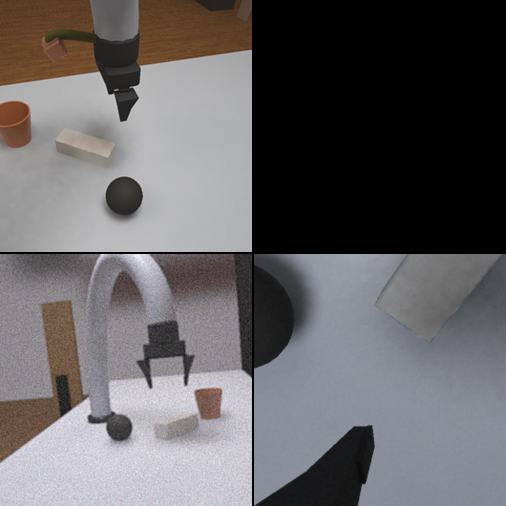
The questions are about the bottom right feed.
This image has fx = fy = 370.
the surface at (x=259, y=345) or the surface at (x=423, y=428) nearer camera: surface at (x=259, y=345)
camera depth of the surface at (x=399, y=451) (centimeters): 32
closer: the surface at (x=330, y=454) or the surface at (x=438, y=446): surface at (x=330, y=454)
the surface at (x=339, y=350) depth (from camera) (centimeters): 28
